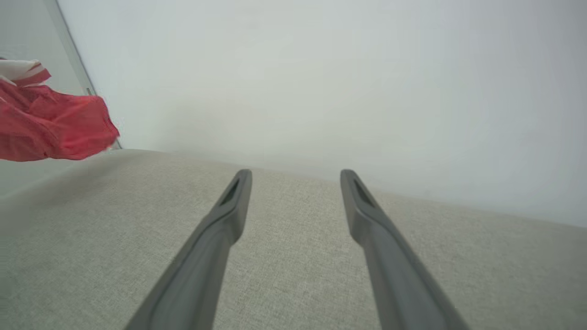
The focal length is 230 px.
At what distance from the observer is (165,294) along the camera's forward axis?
5.5cm

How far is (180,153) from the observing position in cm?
73.7

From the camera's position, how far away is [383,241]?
0.070 metres

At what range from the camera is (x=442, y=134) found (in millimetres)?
427

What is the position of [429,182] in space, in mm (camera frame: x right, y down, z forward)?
(296, 42, 478)

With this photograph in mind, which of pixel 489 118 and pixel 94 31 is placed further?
pixel 94 31

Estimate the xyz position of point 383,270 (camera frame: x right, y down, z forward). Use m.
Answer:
(0.026, 0.031, 0.064)

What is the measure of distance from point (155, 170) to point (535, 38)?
688 mm

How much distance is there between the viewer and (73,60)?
0.683m

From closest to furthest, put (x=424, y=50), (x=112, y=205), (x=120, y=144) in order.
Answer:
1. (x=112, y=205)
2. (x=424, y=50)
3. (x=120, y=144)

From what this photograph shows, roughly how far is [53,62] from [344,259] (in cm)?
96.9

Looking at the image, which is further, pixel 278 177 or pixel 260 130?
pixel 260 130

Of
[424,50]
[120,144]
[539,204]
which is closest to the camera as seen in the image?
[424,50]

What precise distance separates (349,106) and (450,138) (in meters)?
0.204

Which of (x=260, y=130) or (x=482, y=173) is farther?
(x=260, y=130)

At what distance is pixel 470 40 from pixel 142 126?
895mm

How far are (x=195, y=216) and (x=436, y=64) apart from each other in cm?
46.1

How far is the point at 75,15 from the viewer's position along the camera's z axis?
2.071ft

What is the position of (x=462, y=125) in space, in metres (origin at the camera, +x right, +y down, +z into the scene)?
(0.318, -0.069, 0.409)

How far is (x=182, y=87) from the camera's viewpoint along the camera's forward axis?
60.8 centimetres

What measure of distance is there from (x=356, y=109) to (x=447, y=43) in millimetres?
185

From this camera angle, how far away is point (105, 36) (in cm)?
62.7

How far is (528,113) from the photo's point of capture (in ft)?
1.190
